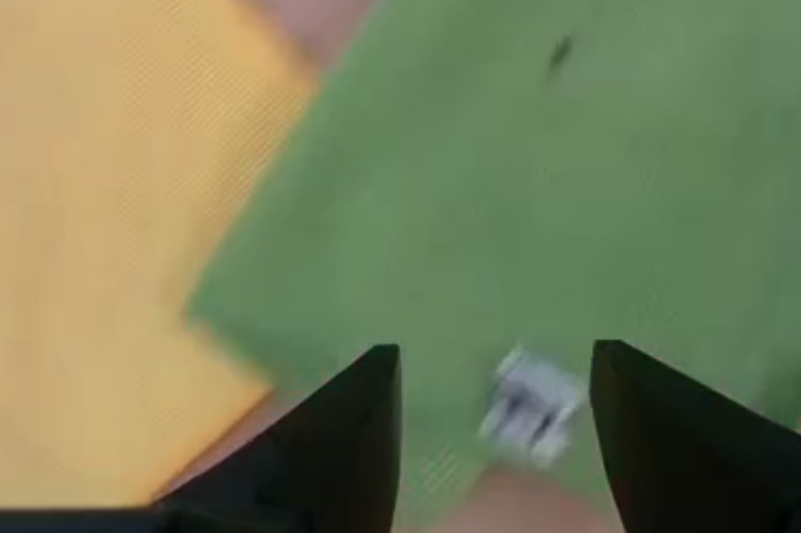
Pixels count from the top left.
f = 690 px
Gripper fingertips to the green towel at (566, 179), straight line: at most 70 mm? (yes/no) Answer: no
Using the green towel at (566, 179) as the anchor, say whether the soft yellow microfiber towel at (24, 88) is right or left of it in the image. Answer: left
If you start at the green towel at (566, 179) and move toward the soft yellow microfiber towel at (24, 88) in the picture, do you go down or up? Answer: up
